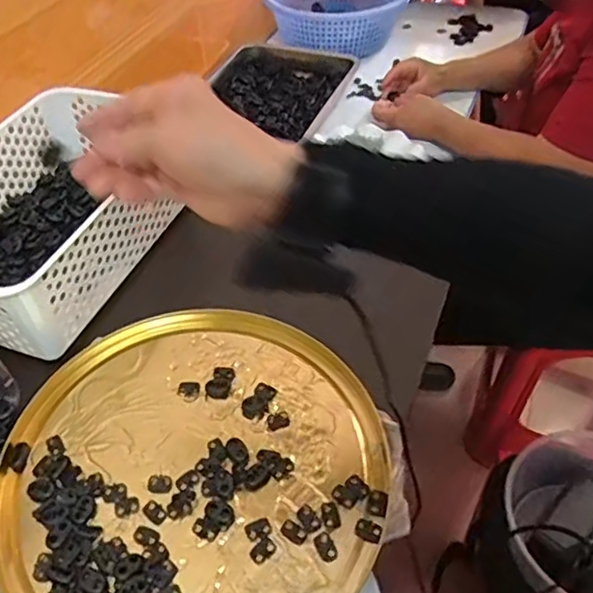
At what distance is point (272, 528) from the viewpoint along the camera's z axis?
0.435 meters

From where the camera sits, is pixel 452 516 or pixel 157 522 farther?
pixel 452 516

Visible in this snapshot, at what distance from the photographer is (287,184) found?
1.113 ft

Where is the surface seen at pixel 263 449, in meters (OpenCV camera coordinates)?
(-0.027, 0.119, 0.476)

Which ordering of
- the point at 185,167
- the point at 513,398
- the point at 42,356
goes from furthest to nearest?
the point at 513,398 > the point at 42,356 > the point at 185,167

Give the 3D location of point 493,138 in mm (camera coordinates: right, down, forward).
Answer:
(269, -219, 849)

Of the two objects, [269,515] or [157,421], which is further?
[157,421]

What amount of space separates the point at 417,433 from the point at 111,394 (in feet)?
3.032

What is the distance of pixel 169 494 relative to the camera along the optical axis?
1.486ft

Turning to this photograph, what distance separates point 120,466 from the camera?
1.537 ft

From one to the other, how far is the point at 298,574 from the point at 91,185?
29.3 cm

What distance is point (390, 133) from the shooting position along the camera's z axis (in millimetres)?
936

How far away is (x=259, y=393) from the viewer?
0.509 metres

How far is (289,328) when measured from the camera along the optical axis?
553mm

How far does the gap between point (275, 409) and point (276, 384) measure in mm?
26

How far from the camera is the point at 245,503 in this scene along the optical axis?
0.446 m

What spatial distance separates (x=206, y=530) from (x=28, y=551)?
0.129 meters

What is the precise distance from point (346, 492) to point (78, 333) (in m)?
0.284

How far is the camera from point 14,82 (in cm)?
64.9

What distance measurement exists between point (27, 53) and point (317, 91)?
0.528m

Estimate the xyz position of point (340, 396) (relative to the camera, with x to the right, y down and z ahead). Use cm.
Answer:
(3.6, 8.3, 51.1)

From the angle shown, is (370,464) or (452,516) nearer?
(370,464)

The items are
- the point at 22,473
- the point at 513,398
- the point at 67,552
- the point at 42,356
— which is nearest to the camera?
the point at 67,552
